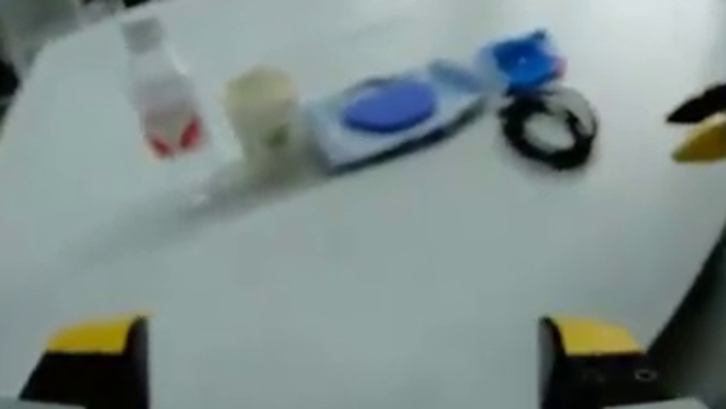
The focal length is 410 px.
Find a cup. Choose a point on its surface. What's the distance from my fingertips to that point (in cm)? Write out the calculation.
Where the fingertips would meet: at (331, 311), depth ~ 12.4 cm
Cup: at (259, 99), depth ~ 33.6 cm
Forward = object depth - fingertip depth = 33.6 - 12.4 = 21.2 cm
Right of the fingertips ~ -6.6 cm
Down from the fingertips ~ -9.8 cm
Total distance = sqrt(forward**2 + right**2 + down**2) = sqrt(21.2**2 + (-6.6)**2 + (-9.8)**2) = 24.3 cm
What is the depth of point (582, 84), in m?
0.46
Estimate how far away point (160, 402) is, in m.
0.21
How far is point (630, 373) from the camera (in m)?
0.07
